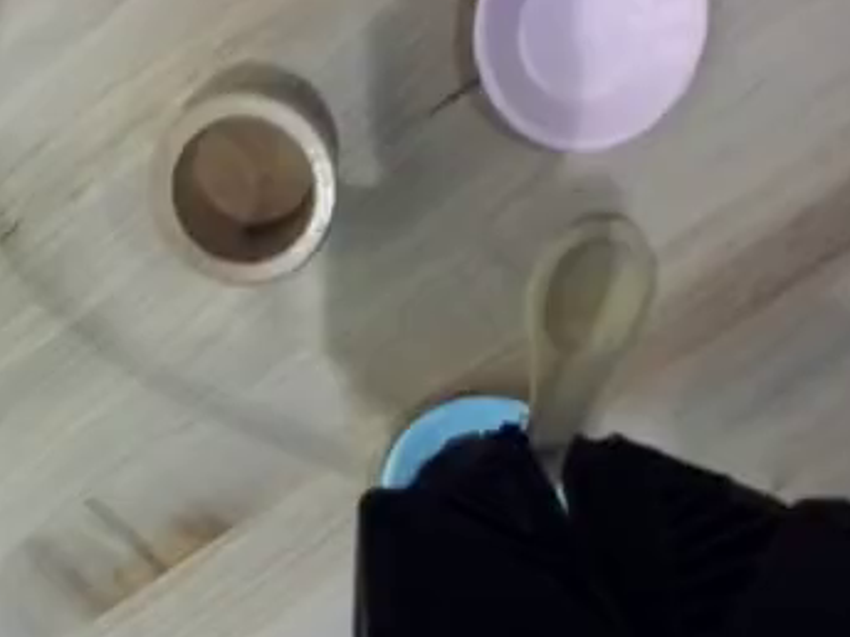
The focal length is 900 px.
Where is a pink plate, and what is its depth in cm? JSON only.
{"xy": [589, 35], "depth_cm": 31.3}
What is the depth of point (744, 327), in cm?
35.5
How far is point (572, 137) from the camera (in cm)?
31.9
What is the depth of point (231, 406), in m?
0.360
